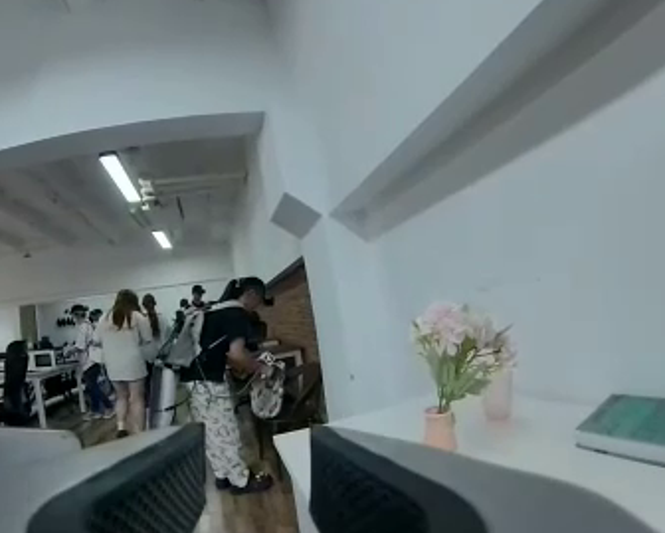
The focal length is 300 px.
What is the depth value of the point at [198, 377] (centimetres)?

Relative to the camera, the point at [198, 377] sits at a depth of 160.1 cm.

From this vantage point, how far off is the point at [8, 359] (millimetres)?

The point at [8, 359] has a depth from the camera of 1725 mm.

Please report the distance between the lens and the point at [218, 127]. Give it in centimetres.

The camera is separated from the point at [218, 127] by 150.8 cm.

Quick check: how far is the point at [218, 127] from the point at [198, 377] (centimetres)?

The Euclidean distance from the point at [218, 127] to the point at [198, 377] measures 148.5 cm.

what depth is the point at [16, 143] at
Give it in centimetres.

In camera coordinates, the point at [16, 143] has a depth of 95.0 cm.

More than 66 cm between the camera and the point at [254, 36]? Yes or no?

yes

